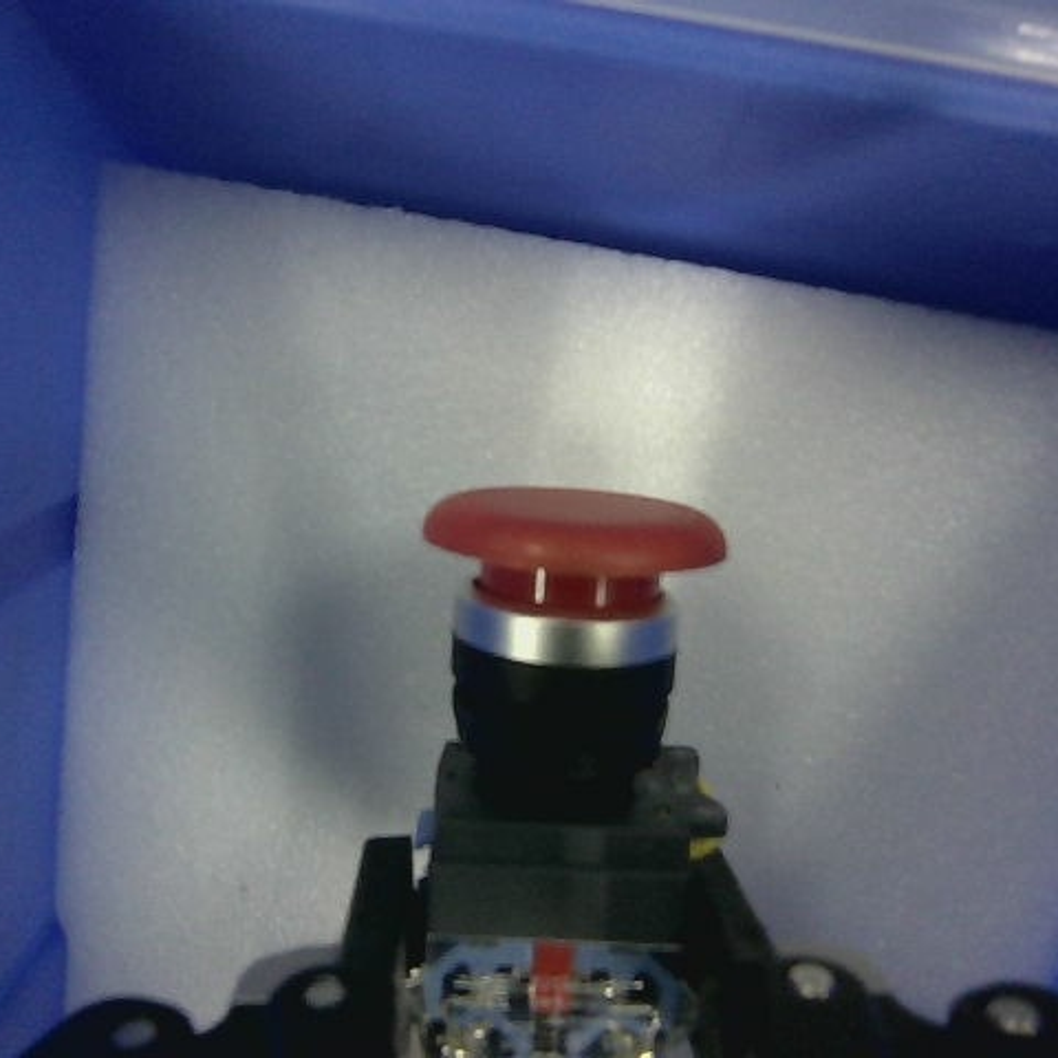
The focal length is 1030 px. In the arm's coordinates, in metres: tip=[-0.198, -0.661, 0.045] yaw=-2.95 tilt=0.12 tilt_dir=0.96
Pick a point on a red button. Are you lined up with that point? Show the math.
Red button: at (574, 552)
Where the gripper would land: (538, 898)
Gap right in the image ≈ 0.005 m
Gap up in the image ≈ 0.059 m
Image right, in the arm's axes = (cos(yaw), sin(yaw)) = (cos(-2.95), sin(-2.95)) = (-0.982, -0.190)
Image up, in the arm's axes = (-sin(yaw), cos(yaw)) = (0.190, -0.982)
Move = gap right × image right + gap up × image up = 0.005 × (-0.982, -0.190) + 0.059 × (0.190, -0.982) = (0.006, -0.059) m
Target = tip + move = (-0.198, -0.661) + (0.006, -0.059) = (-0.192, -0.720) m
Length of the move = √(0.006² + (-0.059)²) = 0.059 m
Lined up (within 0.02 m)? 0.059 ≥ 0.02, so no
